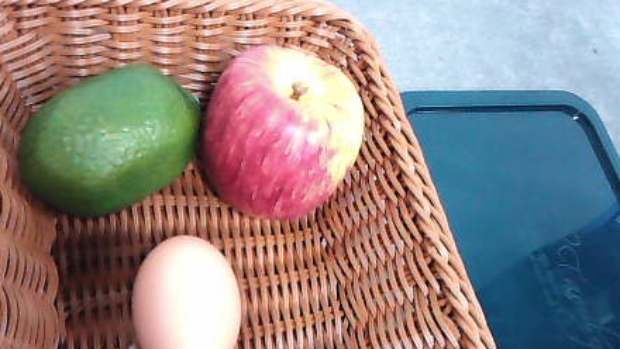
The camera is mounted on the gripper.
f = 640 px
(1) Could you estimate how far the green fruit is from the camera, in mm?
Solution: Around 251 mm.
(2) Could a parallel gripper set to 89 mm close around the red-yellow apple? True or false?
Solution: True.
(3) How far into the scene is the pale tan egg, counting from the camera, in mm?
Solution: Around 243 mm.
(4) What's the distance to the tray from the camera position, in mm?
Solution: Around 368 mm.
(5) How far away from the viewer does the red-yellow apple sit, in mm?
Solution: Around 259 mm.
